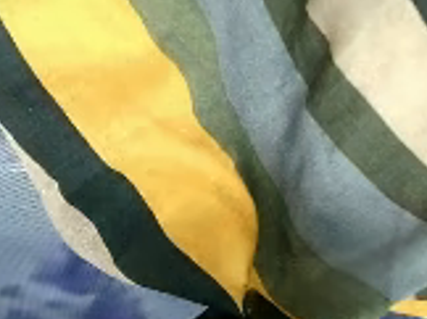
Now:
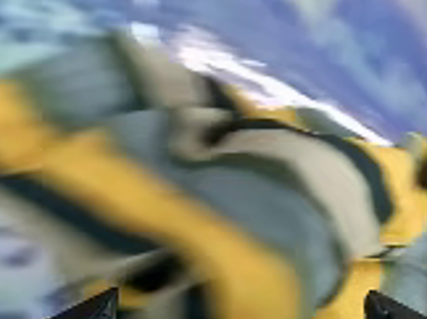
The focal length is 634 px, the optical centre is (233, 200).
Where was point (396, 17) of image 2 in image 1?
out of view
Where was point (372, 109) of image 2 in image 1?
out of view
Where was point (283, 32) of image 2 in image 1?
out of view
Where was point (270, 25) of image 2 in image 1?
out of view
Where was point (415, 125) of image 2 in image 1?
out of view
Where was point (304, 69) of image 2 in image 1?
out of view
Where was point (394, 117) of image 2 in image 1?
out of view
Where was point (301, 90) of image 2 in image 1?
out of view
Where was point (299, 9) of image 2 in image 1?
out of view
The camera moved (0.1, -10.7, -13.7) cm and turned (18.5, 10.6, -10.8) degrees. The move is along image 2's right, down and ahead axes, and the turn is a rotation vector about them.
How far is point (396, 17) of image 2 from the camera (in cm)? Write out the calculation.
In image 1: out of view, so can't triangulate
Depth ≈ 33.9 cm
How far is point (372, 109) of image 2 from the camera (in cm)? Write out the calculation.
In image 1: out of view, so can't triangulate
Depth ≈ 34.5 cm
